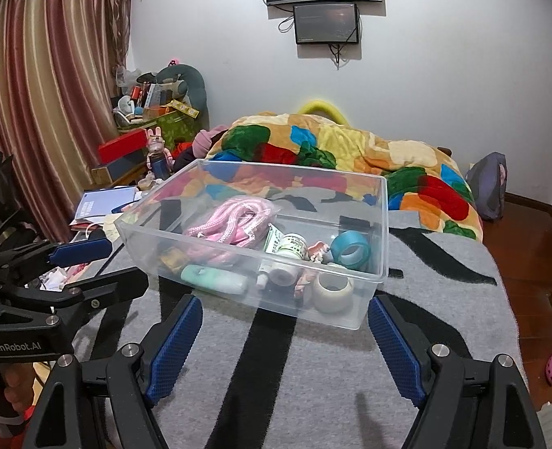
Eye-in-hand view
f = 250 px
**Question:** i need the depth for the teal tape roll located at (x=349, y=249)
In cm, please.
**Answer:** 23.1

**Question:** How far into the scene is the spot at (x=326, y=251), counting from the camera? In cm, please.
**Answer:** 26.0

**Question:** Along the viewing direction, how far away is the spot at (x=460, y=77)? In cm, please.
**Answer:** 106.8

**Question:** For this image, determine the depth of the cream tape roll located at (x=333, y=291). In cm, please.
**Answer:** 17.2

**Question:** Depth to the spot at (x=79, y=161), please. In cm, please.
**Answer:** 129.5

**Question:** Q: distance between the cream tape roll located at (x=333, y=291) and the teal tape roll located at (x=349, y=249)? In cm, please.
**Answer:** 7.0

**Question:** Work out which of the spot at (x=283, y=203) and the spot at (x=402, y=38) is closer to the camera.
**Answer:** spot at (x=283, y=203)

**Question:** Distance between the spot at (x=460, y=77) and the spot at (x=123, y=310) please
In cm, please.
**Answer:** 190.0

